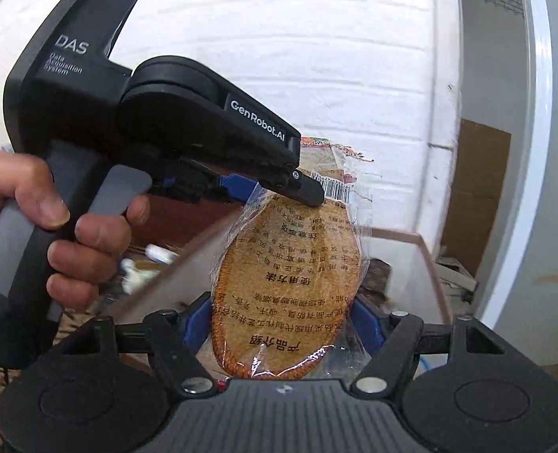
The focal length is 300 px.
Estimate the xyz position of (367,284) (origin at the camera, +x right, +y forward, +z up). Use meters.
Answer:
(0.098, 0.313, -0.064)

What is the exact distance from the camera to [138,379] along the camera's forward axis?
2.12 inches

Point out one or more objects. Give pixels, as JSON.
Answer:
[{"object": "clear-wrapped brown woven insole packet", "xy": [288, 282]}]

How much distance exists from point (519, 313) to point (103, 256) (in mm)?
639

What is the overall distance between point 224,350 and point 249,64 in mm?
444

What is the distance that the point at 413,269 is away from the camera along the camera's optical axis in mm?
361

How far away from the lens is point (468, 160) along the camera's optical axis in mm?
1097

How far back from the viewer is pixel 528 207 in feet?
1.140

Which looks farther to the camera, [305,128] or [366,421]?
[305,128]

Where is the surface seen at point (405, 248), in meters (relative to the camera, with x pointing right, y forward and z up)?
(0.172, 0.378, -0.030)

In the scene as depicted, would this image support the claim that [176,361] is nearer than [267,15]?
Yes

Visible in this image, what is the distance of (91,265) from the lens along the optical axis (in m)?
0.104

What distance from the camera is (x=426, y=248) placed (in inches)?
12.93

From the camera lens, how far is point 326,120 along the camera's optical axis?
1.412 ft

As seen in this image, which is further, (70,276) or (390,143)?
(390,143)

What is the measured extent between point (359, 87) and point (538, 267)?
452mm

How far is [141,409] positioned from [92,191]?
9.1 centimetres

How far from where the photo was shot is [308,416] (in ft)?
0.153
